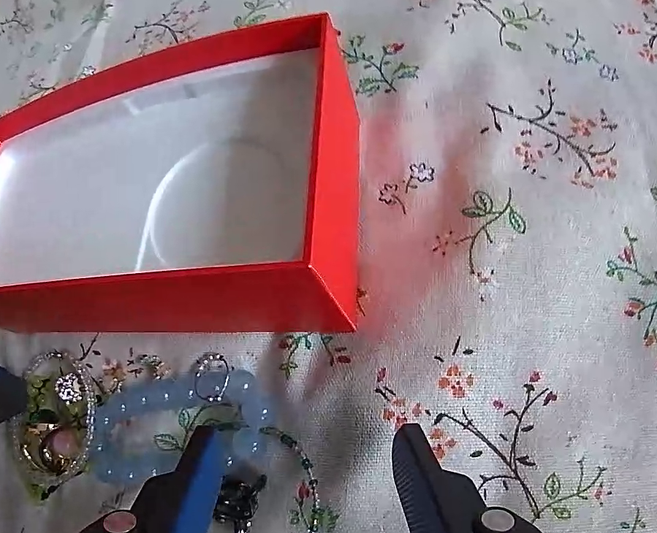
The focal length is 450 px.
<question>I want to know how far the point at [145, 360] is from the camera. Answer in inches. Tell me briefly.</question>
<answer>6.5 inches or so.</answer>
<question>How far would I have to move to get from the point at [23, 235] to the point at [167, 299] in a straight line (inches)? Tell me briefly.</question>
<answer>Straight line: 3.7 inches.</answer>
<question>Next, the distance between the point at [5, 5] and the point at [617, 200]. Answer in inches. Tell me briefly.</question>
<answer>About 19.5 inches, straight-line.</answer>
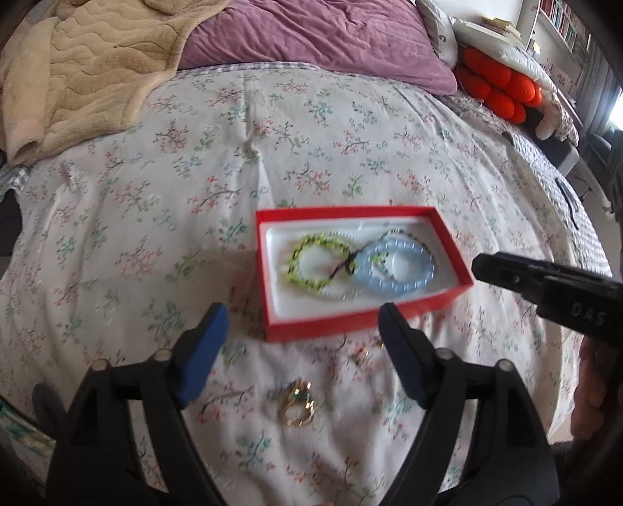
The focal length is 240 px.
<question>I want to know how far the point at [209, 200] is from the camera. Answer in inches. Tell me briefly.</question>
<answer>9.6 inches or so.</answer>
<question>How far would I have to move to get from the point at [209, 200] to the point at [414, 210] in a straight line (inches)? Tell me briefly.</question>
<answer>Straight line: 8.4 inches.</answer>
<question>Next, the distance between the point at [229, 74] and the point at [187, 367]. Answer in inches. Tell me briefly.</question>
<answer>About 18.5 inches, straight-line.</answer>
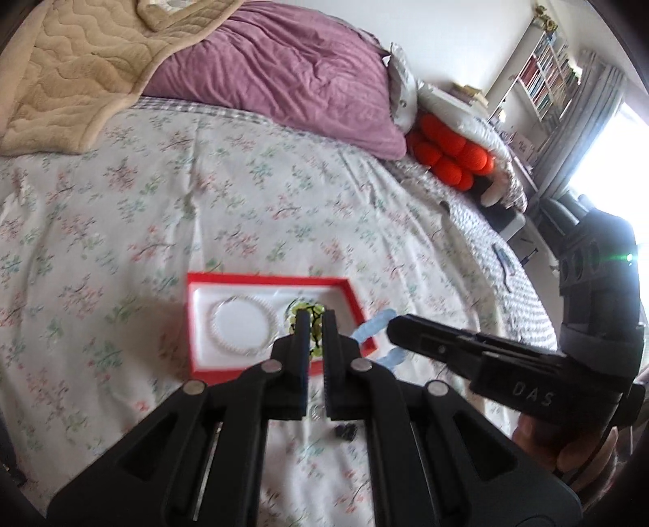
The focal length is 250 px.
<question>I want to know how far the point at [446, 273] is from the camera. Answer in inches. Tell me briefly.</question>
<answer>19.7 inches or so.</answer>
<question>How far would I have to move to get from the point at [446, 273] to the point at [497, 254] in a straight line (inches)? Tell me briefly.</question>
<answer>Straight line: 11.9 inches.</answer>
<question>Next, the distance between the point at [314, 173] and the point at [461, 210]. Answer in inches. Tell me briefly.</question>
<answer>About 18.9 inches, straight-line.</answer>
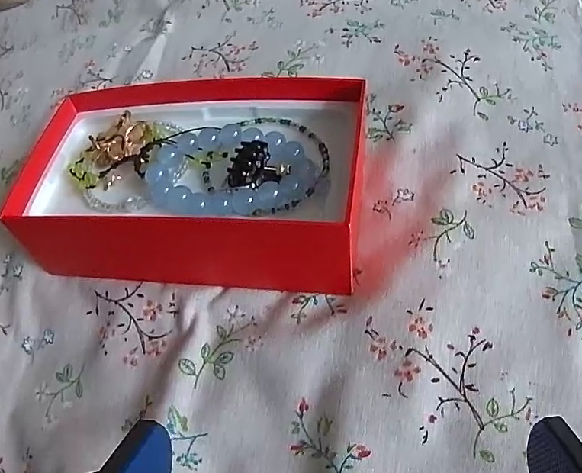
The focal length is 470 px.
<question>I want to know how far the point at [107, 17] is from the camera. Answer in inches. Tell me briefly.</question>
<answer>15.8 inches or so.</answer>
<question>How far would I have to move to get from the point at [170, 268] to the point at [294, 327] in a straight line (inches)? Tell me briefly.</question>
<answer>Straight line: 2.6 inches.</answer>
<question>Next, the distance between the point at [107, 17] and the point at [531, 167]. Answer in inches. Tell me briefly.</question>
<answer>About 15.5 inches, straight-line.</answer>
